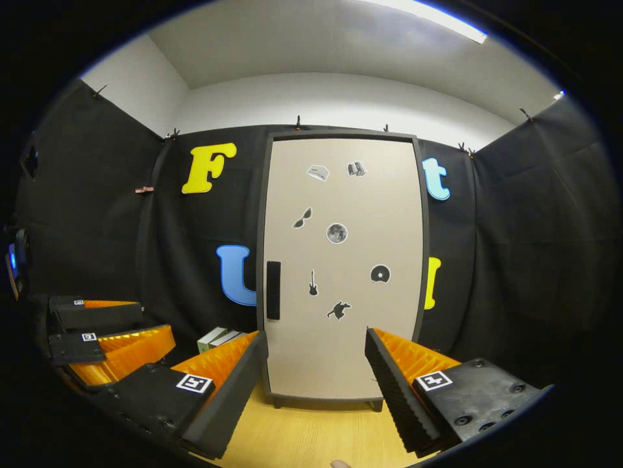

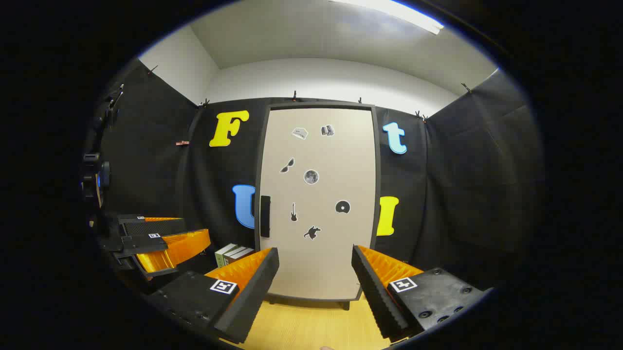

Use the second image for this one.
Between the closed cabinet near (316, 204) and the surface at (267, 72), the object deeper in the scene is the surface at (267, 72).
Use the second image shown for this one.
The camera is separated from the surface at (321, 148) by 45 cm.
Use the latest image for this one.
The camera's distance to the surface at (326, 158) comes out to 44 cm.
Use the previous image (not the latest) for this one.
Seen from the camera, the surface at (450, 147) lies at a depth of 95 cm.
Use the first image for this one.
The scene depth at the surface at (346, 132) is 44 cm.
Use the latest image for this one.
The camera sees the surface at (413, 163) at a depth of 93 cm.
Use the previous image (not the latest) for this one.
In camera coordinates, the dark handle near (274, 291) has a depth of 41 cm.
